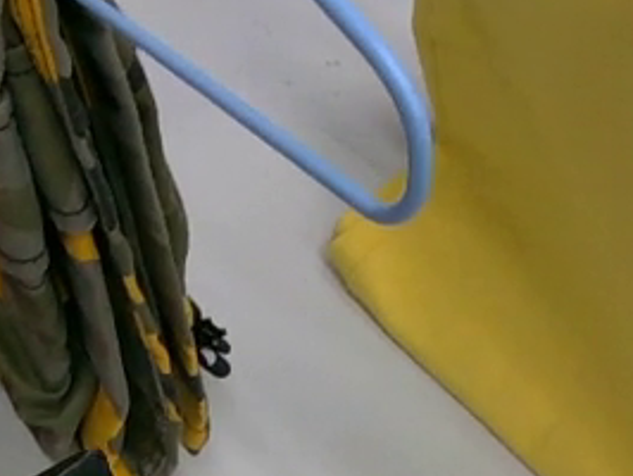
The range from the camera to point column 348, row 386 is 48.9 centimeters.
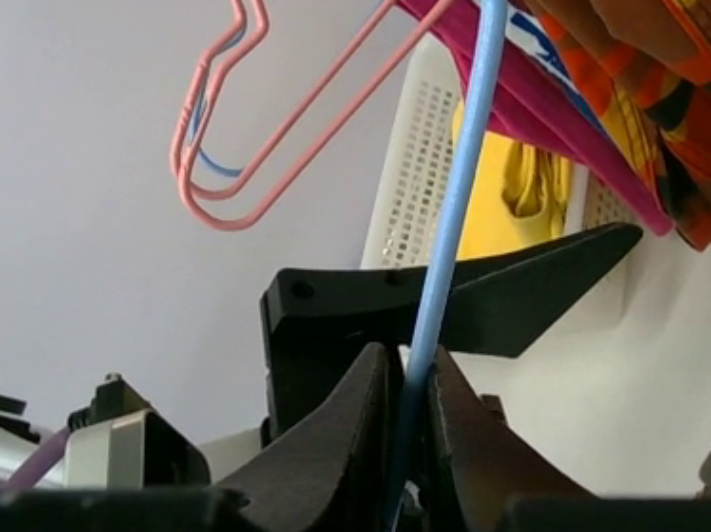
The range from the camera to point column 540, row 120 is 42.9 centimeters.
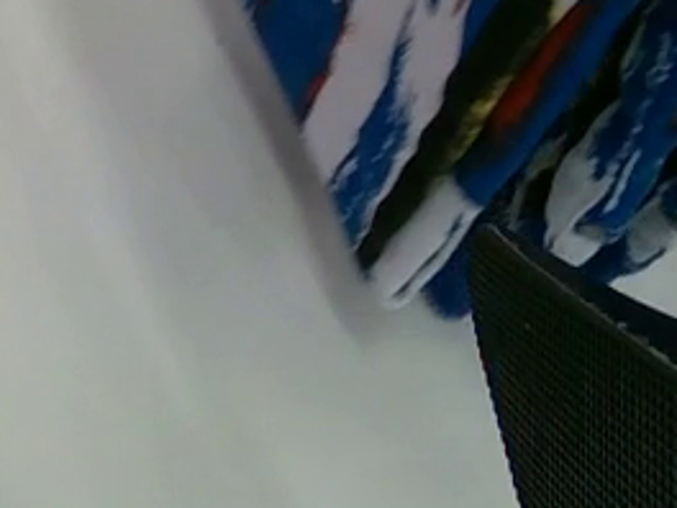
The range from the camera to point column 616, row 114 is 27.4 centimeters.
